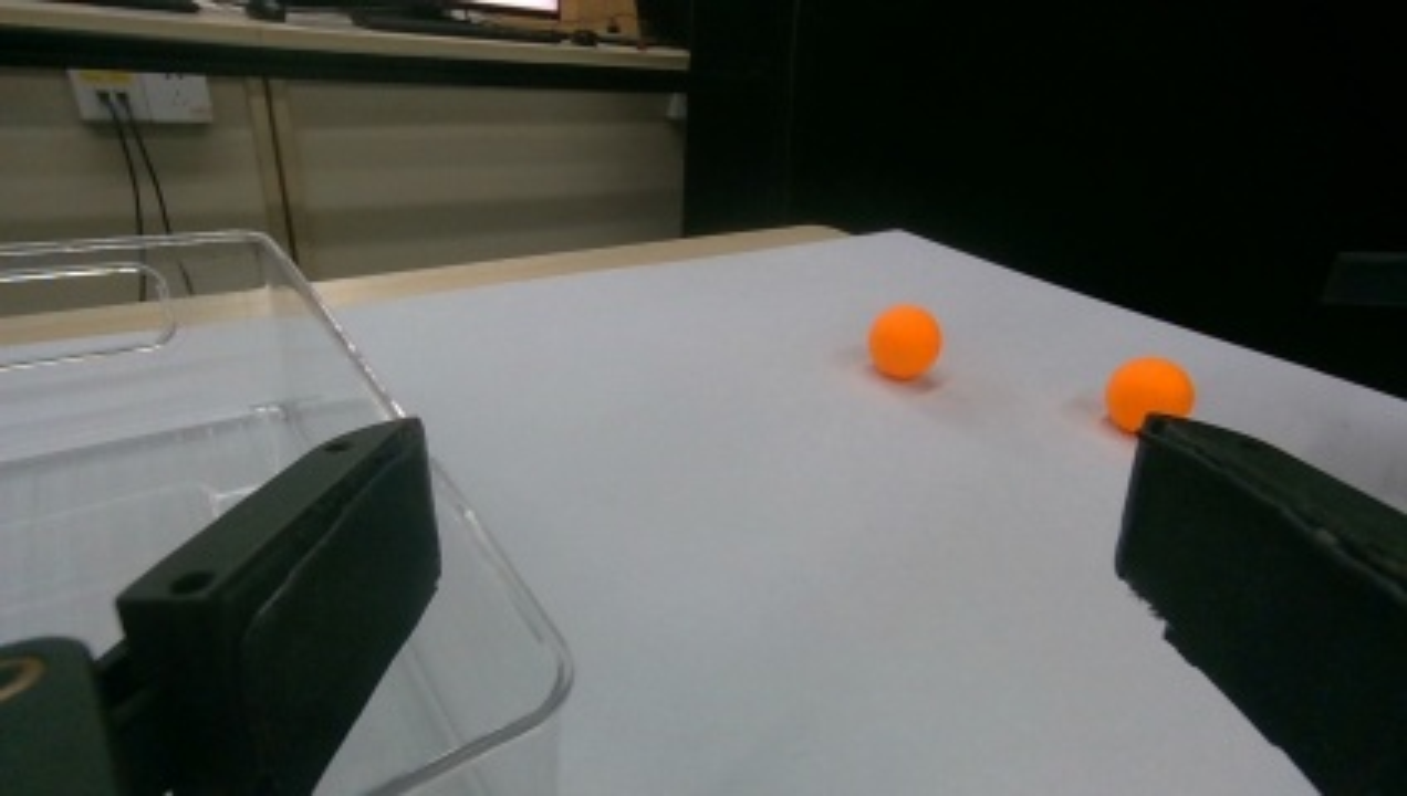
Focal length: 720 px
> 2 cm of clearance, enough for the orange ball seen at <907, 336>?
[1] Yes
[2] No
2
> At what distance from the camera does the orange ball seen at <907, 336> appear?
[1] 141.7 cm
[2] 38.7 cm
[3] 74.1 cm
2
